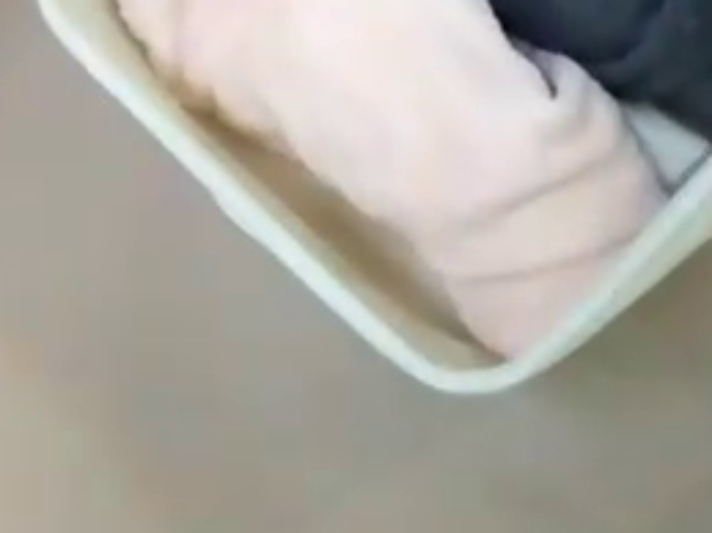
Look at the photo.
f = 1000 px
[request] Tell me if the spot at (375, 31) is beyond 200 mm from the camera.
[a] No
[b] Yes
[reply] [b]
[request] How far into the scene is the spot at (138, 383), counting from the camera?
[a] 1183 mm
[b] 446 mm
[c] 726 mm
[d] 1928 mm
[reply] [b]
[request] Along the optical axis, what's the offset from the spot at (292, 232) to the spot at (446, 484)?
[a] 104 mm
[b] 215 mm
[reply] [a]
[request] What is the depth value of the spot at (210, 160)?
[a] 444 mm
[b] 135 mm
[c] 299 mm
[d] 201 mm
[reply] [c]
